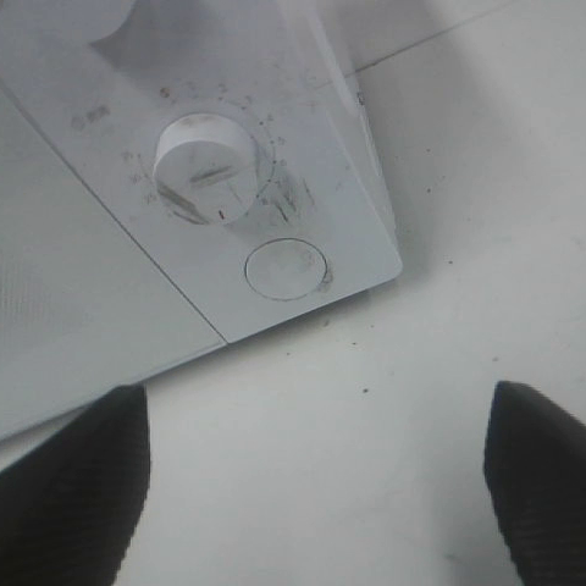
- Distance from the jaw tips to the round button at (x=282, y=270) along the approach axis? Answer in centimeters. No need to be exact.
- 15 centimeters.
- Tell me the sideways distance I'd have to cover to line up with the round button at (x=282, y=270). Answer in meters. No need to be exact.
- 0.01 meters to the left.
